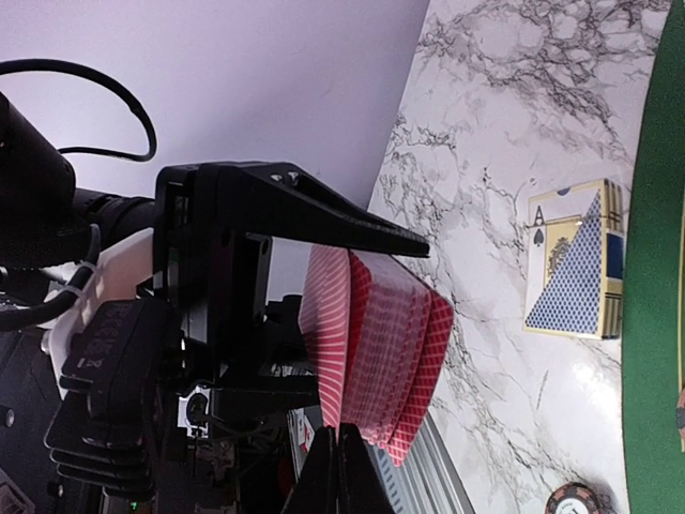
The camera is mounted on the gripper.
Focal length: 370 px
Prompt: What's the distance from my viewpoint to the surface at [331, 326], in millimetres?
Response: 128

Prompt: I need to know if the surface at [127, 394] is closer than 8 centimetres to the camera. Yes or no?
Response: Yes.

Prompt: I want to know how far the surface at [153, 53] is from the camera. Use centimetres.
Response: 43.8

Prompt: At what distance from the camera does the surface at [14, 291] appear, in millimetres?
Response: 152

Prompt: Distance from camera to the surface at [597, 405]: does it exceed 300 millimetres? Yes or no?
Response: No.

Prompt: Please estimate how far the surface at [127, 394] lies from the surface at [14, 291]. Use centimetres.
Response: 16.6

